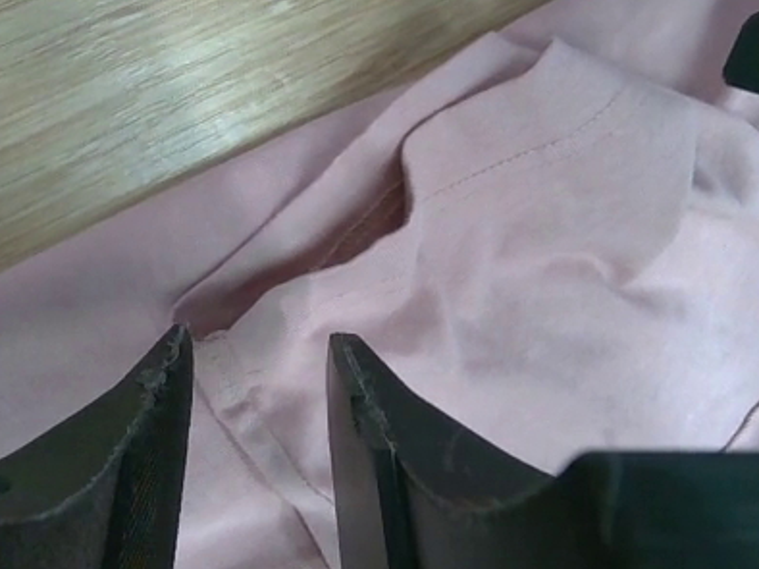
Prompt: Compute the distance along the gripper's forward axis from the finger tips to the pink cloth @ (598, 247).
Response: 4.1 cm

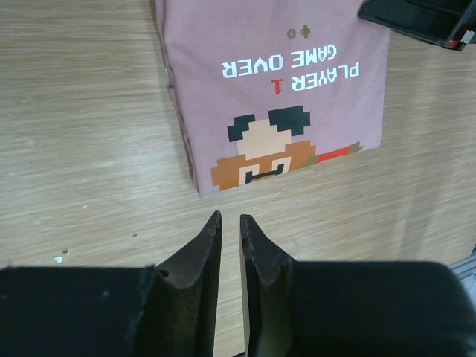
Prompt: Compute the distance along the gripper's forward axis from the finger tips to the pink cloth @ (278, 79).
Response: 15.5 cm

